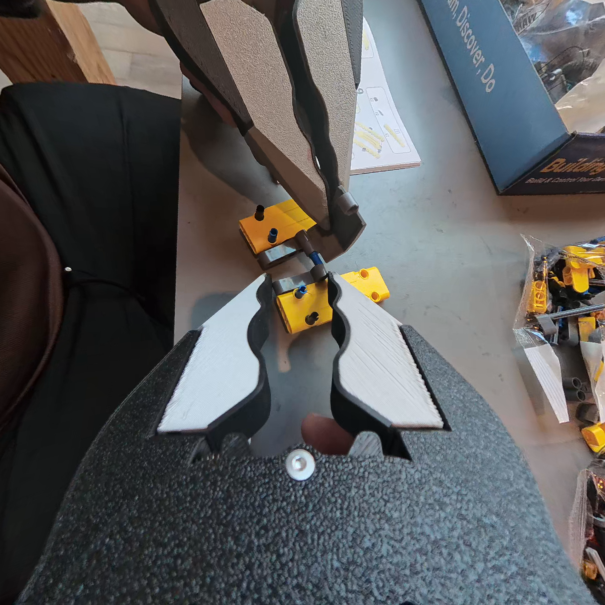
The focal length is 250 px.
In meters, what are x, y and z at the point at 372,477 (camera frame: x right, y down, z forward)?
(0.014, 0.034, 0.050)

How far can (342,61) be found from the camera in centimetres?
11.9

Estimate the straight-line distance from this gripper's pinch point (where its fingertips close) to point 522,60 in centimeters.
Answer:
23.7

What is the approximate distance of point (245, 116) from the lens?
109mm

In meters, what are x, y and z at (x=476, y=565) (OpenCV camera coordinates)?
(0.027, 0.041, 0.040)

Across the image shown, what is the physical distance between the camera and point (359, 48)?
0.396 ft

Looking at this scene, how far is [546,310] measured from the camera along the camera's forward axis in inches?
7.22

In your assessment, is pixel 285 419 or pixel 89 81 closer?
pixel 285 419

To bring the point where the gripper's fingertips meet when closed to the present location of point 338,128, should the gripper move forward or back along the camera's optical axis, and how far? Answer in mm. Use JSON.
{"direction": "back", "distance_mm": 26}

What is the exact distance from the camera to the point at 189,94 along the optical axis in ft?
0.63

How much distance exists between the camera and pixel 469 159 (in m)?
0.23

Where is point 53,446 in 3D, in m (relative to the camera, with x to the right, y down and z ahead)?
(-0.183, 0.106, 0.187)

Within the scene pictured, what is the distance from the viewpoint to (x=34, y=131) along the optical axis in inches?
9.92

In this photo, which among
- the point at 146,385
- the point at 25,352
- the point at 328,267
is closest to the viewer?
the point at 146,385

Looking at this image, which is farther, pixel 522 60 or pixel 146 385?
pixel 522 60

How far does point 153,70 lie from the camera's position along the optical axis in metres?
1.05

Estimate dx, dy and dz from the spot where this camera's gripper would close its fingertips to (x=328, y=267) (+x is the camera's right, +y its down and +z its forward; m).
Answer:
(0.018, -0.010, 0.020)

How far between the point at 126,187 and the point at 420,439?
13.90 inches

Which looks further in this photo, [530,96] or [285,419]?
[530,96]

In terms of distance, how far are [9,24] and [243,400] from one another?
3.325ft

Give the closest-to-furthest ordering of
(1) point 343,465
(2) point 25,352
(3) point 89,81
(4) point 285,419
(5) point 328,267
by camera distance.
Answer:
(1) point 343,465 → (4) point 285,419 → (5) point 328,267 → (2) point 25,352 → (3) point 89,81

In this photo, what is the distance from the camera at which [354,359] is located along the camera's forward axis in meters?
0.08

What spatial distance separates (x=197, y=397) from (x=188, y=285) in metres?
0.10

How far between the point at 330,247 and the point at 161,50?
1533mm

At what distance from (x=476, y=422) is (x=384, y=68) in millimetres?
313

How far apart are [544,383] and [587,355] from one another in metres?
0.04

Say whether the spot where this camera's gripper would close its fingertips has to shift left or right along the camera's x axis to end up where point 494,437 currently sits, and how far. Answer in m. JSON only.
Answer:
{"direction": "right", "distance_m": 0.046}
